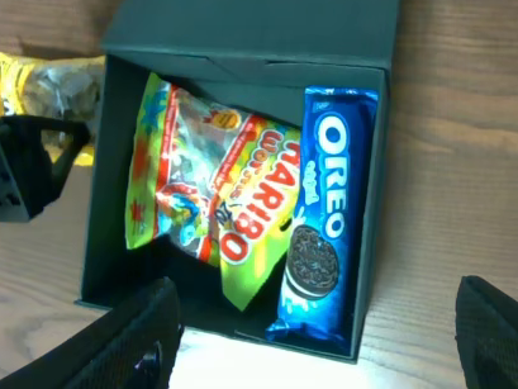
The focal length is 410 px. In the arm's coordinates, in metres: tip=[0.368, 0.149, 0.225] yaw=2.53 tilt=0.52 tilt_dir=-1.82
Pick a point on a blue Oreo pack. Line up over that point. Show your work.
Blue Oreo pack: at (338, 108)
Where the gripper would land: (364, 231)
Offset right in the image: about -0.022 m
Offset up in the image: about 0.081 m
Image right, in the arm's axes = (cos(yaw), sin(yaw)) = (cos(2.53), sin(2.53)) = (-0.819, 0.574)
Image up, in the arm's axes = (-sin(yaw), cos(yaw)) = (-0.574, -0.819)
Move = offset right * image right + offset up * image up = -0.022 * (-0.819, 0.574) + 0.081 * (-0.574, -0.819) = (-0.028, -0.079) m
New position = tip + move = (0.368, 0.149) + (-0.028, -0.079) = (0.340, 0.070) m
Length of the move = sqrt((-0.028)^2 + (-0.079)^2) = 0.084 m
Lined up before the move (within 0.02 m)? 0.084 >= 0.02, so no
